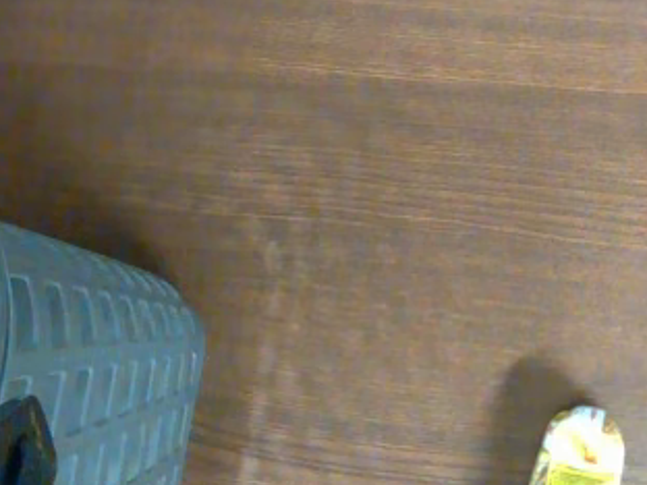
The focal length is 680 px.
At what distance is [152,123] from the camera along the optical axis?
0.519m

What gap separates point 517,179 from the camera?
0.447 metres

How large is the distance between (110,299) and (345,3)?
28.3 centimetres

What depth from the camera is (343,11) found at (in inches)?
19.37

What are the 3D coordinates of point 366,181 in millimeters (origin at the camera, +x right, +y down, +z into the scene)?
(31, -43, 473)

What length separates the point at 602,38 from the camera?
1.452ft

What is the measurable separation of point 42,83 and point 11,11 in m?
0.073

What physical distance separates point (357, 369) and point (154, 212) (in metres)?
0.189

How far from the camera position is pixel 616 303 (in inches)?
16.63

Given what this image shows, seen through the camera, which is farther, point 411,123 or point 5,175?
point 5,175

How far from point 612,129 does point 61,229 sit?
0.408 meters

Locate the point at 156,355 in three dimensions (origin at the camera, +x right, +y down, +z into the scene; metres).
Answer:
(-0.090, 0.061, 0.384)

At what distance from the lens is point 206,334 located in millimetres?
488

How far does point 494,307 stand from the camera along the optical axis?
0.441 meters

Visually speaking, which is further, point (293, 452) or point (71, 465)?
point (293, 452)

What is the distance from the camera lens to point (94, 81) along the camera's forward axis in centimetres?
53.7

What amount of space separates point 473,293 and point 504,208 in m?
0.061

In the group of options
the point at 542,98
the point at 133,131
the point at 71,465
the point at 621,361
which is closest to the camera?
the point at 71,465

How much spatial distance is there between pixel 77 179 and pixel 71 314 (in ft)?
0.865

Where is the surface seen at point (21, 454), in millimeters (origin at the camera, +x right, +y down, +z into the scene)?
(-40, 28, 96)

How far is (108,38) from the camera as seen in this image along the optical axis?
1.766 ft

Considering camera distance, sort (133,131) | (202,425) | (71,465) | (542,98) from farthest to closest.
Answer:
1. (133,131)
2. (202,425)
3. (542,98)
4. (71,465)
